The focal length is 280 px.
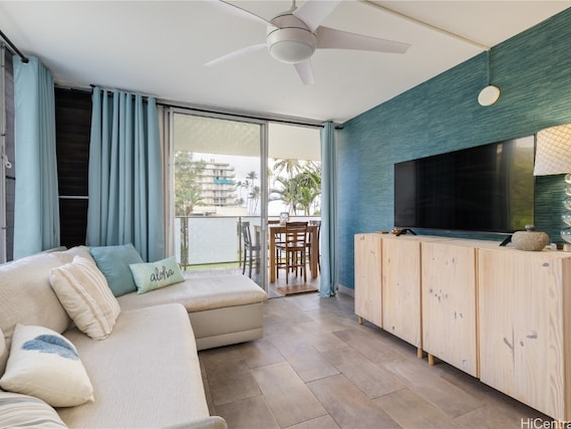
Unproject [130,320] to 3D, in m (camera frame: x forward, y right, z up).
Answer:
(1.81, -1.00, -0.69)

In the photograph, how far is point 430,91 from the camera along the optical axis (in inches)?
109

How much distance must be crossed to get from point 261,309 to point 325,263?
1606 millimetres

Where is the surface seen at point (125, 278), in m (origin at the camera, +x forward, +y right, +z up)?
(2.39, -1.37, -0.55)

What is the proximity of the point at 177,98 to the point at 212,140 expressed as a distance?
23.8 inches

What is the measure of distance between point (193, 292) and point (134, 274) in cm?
56

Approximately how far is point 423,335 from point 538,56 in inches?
84.4

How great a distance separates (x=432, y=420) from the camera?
154 centimetres

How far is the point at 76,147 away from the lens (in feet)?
9.52

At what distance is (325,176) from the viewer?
3905 mm

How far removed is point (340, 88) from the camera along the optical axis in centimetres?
294

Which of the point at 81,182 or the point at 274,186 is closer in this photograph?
the point at 81,182

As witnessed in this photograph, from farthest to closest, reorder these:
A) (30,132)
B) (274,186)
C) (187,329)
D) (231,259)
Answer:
1. (274,186)
2. (231,259)
3. (30,132)
4. (187,329)

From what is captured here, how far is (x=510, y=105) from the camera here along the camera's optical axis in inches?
84.0

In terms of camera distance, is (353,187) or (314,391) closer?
(314,391)

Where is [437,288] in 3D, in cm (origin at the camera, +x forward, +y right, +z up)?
(210, 112, -55)

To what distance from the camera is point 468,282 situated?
1.88 meters

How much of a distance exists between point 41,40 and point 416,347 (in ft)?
12.3

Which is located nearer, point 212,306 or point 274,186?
point 212,306

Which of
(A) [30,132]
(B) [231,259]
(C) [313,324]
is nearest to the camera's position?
(A) [30,132]

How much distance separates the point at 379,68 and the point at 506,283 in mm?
1967

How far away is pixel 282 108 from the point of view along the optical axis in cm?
348

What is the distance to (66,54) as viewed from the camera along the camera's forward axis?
7.40ft
